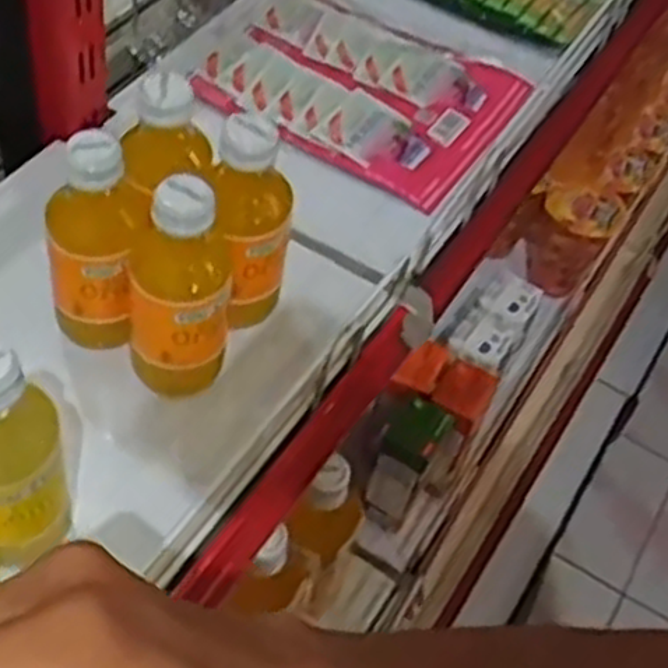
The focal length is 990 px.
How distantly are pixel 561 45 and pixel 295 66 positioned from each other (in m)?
0.196

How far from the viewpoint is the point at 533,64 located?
0.718 m

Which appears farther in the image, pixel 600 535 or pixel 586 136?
pixel 600 535

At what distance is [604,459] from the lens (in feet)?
5.883

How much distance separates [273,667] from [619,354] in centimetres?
162.1

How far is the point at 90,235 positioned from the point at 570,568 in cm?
135.9

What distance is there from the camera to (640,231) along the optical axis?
1.623m

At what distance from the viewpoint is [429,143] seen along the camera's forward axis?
663 mm

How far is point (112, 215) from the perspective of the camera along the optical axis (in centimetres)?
47.4

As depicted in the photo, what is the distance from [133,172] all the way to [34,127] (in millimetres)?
162

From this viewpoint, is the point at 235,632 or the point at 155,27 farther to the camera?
the point at 155,27

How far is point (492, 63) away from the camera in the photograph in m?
0.712

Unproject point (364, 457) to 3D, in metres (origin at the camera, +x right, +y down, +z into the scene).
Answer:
(0.024, 0.105, 0.861)

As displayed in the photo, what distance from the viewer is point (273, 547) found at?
0.583 metres

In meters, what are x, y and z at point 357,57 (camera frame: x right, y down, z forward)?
(0.015, -0.194, 0.698)

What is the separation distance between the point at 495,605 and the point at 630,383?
1.676ft

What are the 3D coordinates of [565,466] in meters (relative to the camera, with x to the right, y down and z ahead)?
(0.369, 0.213, 1.683)

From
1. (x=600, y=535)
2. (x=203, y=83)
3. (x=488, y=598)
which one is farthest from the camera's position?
(x=600, y=535)

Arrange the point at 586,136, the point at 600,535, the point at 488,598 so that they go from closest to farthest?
the point at 586,136 < the point at 488,598 < the point at 600,535

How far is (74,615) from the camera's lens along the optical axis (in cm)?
24.4

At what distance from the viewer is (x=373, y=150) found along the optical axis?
25.02 inches

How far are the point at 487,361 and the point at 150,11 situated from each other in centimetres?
37.7
